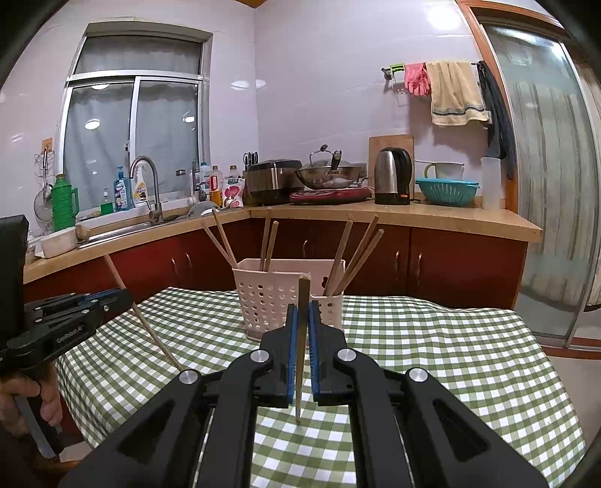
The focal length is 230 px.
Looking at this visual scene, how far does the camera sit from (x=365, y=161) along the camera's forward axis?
120.0 centimetres

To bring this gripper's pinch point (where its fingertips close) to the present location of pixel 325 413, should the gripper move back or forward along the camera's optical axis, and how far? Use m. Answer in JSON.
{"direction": "forward", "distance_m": 0.115}

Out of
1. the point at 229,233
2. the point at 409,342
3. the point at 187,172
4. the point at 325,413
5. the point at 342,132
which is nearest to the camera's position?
the point at 325,413

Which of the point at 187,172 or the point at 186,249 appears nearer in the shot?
the point at 186,249

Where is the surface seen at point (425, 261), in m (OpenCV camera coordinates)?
(0.362, 0.024, 0.610)

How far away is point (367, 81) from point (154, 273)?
1447mm

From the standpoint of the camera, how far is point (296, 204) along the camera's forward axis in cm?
108.2

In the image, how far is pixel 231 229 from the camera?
0.988m

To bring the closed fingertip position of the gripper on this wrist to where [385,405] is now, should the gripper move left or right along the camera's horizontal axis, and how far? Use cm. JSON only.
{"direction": "right", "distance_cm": 2.2}

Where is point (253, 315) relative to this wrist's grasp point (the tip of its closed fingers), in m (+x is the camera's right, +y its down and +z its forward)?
(-0.088, 0.073, 0.265)

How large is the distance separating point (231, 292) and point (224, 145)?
4.178ft

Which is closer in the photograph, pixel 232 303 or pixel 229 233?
pixel 232 303

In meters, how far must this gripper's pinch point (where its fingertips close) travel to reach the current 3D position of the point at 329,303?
0.228

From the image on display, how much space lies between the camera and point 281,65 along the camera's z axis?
4.369ft

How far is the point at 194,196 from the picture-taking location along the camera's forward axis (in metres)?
1.300

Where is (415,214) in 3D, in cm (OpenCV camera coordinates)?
(31.7, -10.8, 58.3)

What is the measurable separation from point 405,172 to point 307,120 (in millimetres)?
917

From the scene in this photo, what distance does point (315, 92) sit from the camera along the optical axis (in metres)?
1.250

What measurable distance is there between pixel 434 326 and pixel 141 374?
21.87 inches

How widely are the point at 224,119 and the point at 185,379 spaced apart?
5.892 ft

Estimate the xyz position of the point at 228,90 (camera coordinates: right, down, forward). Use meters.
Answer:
(-0.571, -1.259, 1.384)

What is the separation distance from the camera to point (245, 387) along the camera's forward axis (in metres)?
0.061

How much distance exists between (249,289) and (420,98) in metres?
1.223

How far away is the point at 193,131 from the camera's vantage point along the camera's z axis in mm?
1435

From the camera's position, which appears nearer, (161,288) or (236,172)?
(161,288)

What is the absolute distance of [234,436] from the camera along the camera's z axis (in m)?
0.041

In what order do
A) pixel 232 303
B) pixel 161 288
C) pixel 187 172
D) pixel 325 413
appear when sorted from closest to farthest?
1. pixel 325 413
2. pixel 232 303
3. pixel 161 288
4. pixel 187 172
